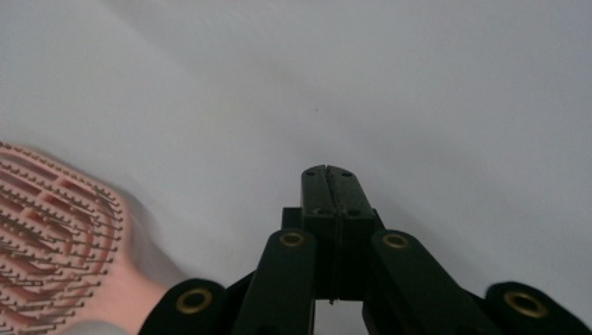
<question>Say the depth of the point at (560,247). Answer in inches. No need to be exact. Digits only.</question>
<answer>6</answer>
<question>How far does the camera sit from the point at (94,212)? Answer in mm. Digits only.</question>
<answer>149</answer>
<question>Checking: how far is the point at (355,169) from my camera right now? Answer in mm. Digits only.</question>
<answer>167</answer>
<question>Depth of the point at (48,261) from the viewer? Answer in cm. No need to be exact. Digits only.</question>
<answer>14</answer>
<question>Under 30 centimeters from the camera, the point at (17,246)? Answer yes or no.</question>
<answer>yes</answer>
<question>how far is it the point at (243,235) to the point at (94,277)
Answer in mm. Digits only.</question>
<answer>68</answer>
